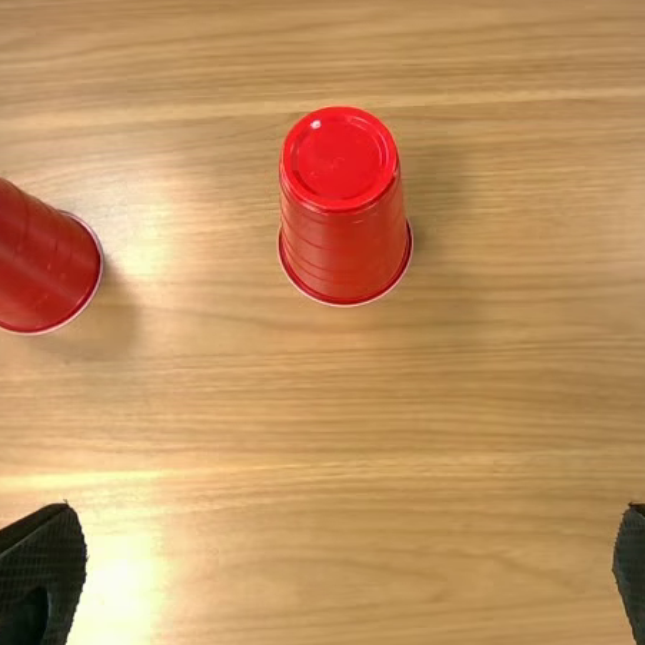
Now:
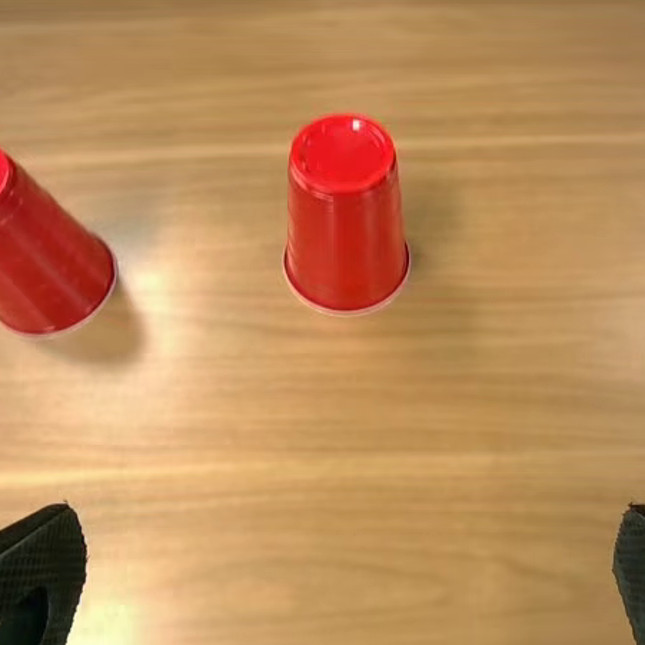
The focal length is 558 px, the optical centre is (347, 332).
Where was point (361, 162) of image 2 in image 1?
[356, 174]
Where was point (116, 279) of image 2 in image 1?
[104, 268]
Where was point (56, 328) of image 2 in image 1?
[48, 324]
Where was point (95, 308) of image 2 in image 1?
[85, 300]
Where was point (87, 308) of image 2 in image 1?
[78, 301]
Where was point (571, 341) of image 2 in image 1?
[578, 333]
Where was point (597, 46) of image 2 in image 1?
out of view
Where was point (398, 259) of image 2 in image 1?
[399, 251]
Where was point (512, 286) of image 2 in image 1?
[520, 273]
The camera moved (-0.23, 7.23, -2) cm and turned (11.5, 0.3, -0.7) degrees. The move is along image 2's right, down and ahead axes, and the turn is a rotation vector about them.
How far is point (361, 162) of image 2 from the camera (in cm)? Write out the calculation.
Same point in image 1: (356, 174)
Lens distortion: small
Without the rotation = (356, 174) rotated by (-11.5, -0.3, 0.7) degrees = (354, 290)
Disparity in y = 290 - 162 = 128 px
Pixels from centre = 290 - 332 = -42 px
Depth = (focal length × move down - pixels from centre × move ahead) / disparity = (558 × 7.23 - (-42) × (-2)) / 128 = (4034.34 - 84) / 128 = 3950.34 / 128 = 30.9 cm
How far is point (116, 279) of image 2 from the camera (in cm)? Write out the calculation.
Same point in image 1: (104, 268)
Lens distortion: small
Without the rotation = (104, 268) rotated by (-11.5, -0.3, 0.7) degrees = (101, 377)
Disparity in y = 377 - 279 = 98 px
Pixels from centre = 377 - 332 = 45 px
Depth = (focal length × move down - pixels from centre × move ahead) / disparity = (558 × 7.23 - 45 × (-2)) / 98 = (4034.34 - (-90)) / 98 = 4124.34 / 98 = 42.1 cm
